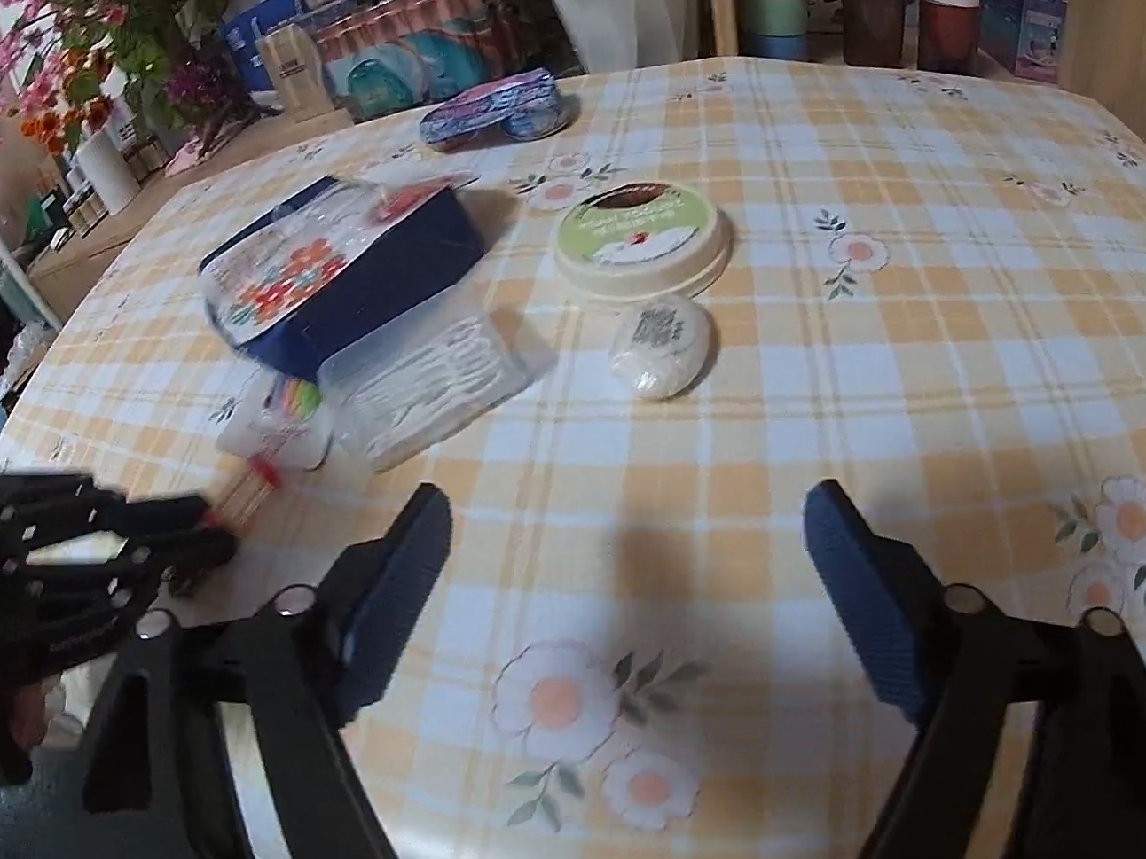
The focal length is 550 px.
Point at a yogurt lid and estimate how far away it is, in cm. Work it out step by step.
Location: (640, 238)
Edges: (555, 258), (727, 226)
Size in pixels = sqrt((727 - 555)**2 + (258 - 226)**2) = 175 px
Real size ~ 8.3 cm
Distance from the camera = focal length * real size / size in pixels = 550 * 8.3 / 175 = 26.1 cm
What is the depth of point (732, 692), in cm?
13.2
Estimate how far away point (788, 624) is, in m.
0.143
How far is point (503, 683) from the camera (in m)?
0.142
